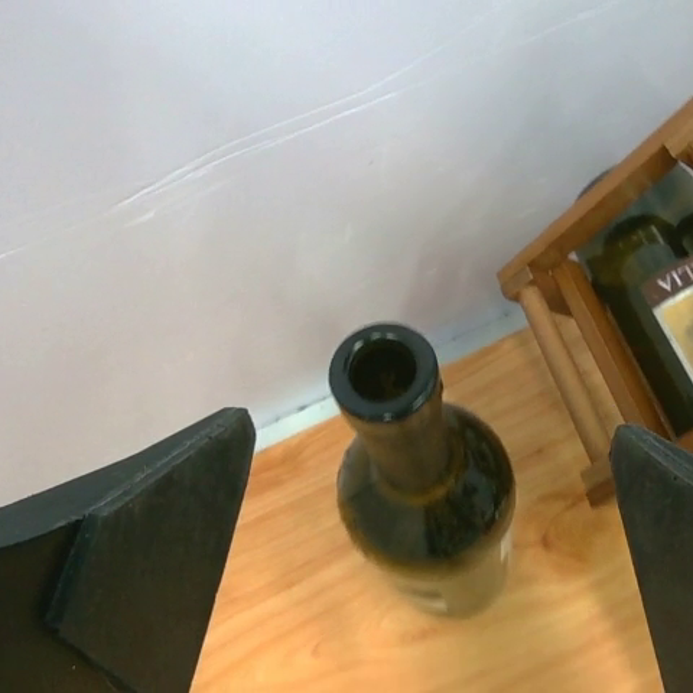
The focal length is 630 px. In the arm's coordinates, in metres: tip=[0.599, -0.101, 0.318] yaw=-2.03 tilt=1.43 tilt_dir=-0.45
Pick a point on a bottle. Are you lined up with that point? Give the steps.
Bottle: at (423, 477)
Spot straight below the gripper: (464, 547)
Gap right in the picture ≈ -0.010 m
Gap up in the picture ≈ 0.013 m
Picture right, in the arm's axes = (cos(yaw), sin(yaw)) = (cos(-2.03), sin(-2.03)) = (-0.443, -0.896)
Picture up, in the arm's axes = (-sin(yaw), cos(yaw)) = (0.896, -0.443)
Move = gap right * picture right + gap up * picture up = -0.010 * (-0.443, -0.896) + 0.013 * (0.896, -0.443) = (0.016, 0.003) m
Goal = tip + move = (0.599, -0.101) + (0.016, 0.003) = (0.615, -0.098) m
Distance to move = sqrt(0.016^2 + 0.003^2) = 0.016 m
Lined up (within 0.02 m)? 0.016 < 0.02, so yes
